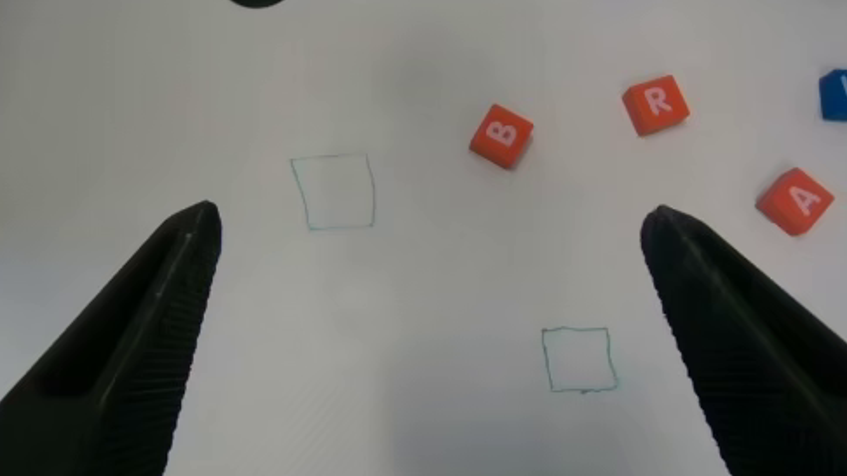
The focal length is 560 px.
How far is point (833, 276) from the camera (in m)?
0.345
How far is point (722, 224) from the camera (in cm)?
35.4
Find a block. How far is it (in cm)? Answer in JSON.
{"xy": [795, 201], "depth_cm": 34.1}
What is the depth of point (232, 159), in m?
0.367
